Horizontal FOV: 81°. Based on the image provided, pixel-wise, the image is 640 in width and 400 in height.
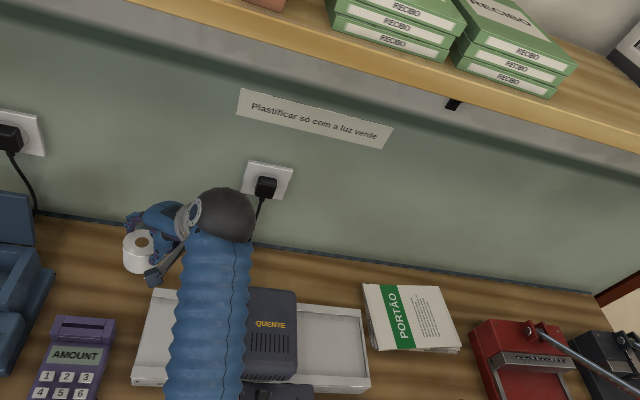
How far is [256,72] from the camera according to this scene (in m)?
0.55

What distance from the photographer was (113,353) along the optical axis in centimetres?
61.8

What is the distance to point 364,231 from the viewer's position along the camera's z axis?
85.4 centimetres

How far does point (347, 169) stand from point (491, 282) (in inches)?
23.40

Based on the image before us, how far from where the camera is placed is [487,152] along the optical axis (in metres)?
0.70

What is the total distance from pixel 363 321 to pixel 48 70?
2.333 ft

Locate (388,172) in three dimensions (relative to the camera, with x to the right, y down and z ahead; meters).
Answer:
(0.131, -0.053, 0.719)

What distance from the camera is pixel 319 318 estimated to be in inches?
29.08

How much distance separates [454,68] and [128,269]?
2.053 ft

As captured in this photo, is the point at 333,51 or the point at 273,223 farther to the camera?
the point at 273,223

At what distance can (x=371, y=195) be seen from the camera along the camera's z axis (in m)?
0.77

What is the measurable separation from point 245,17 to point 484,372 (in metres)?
0.84

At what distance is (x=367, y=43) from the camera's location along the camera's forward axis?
29.0 centimetres

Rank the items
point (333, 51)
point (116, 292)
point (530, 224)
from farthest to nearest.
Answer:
point (530, 224)
point (116, 292)
point (333, 51)

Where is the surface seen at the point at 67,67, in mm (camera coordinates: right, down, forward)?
(-355, -186, 529)

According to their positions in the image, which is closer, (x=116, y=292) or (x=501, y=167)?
(x=116, y=292)

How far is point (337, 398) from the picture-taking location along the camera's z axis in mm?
689

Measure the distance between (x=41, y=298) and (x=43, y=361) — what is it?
10.7 cm

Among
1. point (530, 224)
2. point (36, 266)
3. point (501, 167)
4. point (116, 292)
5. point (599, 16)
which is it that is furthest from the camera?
point (530, 224)

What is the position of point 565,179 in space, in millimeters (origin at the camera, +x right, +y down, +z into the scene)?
(498, -42, 763)

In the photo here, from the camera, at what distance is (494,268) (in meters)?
1.01

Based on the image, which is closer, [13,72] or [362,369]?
[13,72]

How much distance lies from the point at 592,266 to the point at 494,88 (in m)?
0.97
